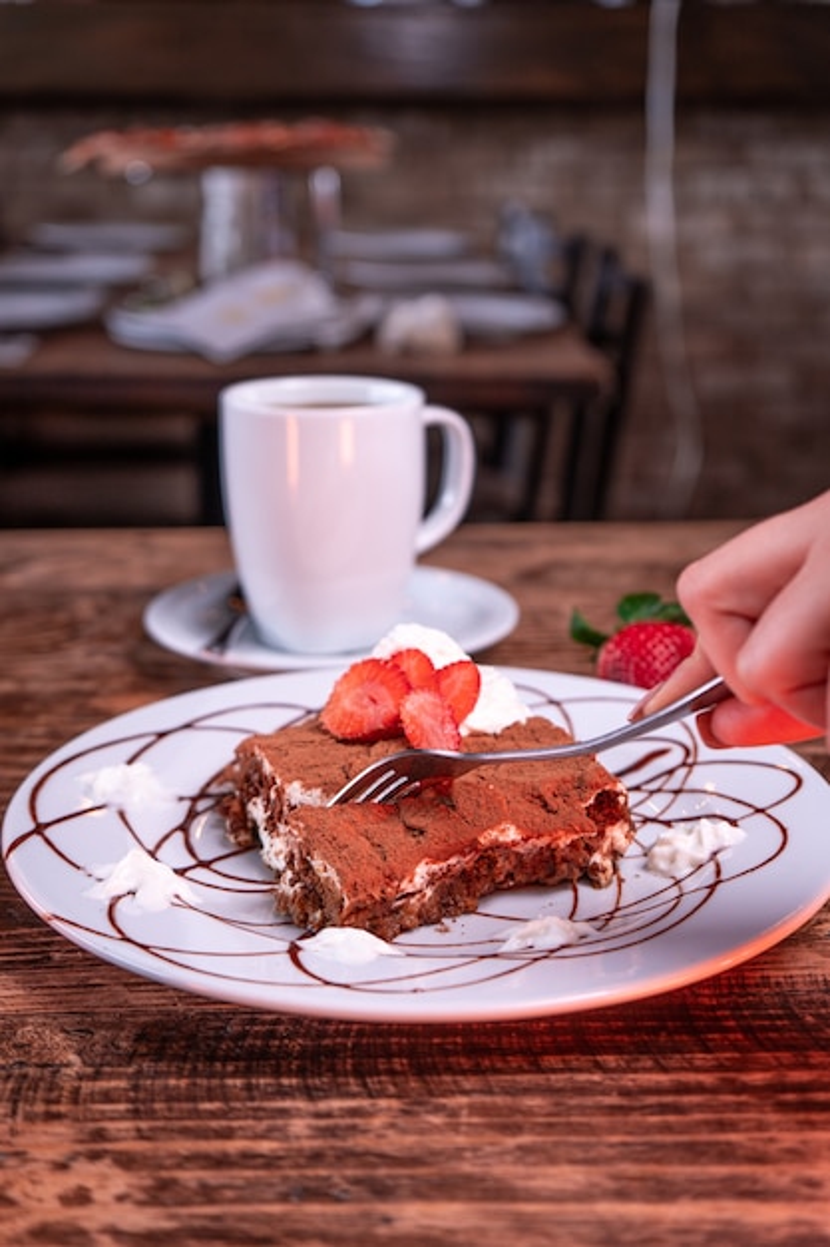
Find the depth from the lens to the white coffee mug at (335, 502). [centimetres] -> Looks like 86.6 cm.
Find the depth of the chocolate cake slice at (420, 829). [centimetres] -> Looks like 65.8 cm.
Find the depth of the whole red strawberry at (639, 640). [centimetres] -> Looks like 81.8 cm.
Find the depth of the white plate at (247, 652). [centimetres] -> Looks like 86.4 cm.
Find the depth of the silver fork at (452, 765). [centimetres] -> Looks like 67.8 cm.
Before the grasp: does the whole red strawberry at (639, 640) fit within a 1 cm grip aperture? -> No.
